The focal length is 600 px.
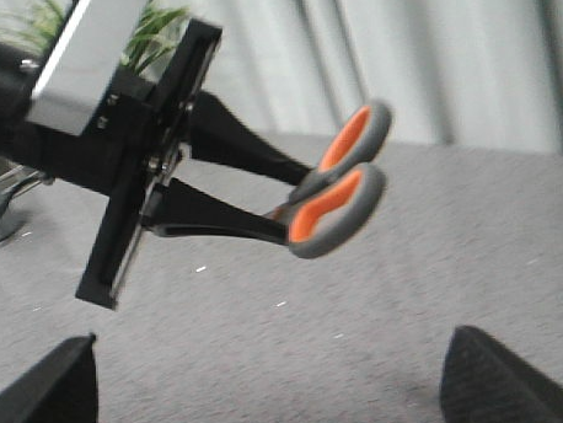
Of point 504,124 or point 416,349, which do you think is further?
point 504,124

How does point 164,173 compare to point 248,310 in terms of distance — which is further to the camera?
point 248,310

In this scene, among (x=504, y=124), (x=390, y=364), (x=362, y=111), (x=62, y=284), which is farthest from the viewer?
(x=62, y=284)

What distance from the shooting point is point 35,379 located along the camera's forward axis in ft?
0.31

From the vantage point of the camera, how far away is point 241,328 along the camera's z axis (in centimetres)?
58.8

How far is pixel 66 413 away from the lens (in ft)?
0.31

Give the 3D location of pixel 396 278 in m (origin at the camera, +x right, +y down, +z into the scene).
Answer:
(0.110, 0.064, 0.580)

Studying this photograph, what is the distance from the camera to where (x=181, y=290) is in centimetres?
68.5

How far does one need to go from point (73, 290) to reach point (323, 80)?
0.47 meters

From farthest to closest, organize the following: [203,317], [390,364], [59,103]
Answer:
[203,317] > [390,364] > [59,103]

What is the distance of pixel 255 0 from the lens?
2.990ft

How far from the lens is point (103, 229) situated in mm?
276

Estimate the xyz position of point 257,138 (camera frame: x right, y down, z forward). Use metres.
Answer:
(-0.013, -0.039, 0.319)

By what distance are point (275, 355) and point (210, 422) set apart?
0.08 m

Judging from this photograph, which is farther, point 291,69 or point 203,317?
point 291,69

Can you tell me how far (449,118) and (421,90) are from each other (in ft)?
0.19

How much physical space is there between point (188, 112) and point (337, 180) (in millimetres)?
83

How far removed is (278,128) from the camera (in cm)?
105.2

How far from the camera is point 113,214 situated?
0.907 ft

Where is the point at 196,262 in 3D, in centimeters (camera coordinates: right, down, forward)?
(-10.4, 6.2, 73.1)

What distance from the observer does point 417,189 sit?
2.329 ft

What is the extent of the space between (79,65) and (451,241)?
17.96 inches

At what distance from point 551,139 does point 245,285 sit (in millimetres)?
387
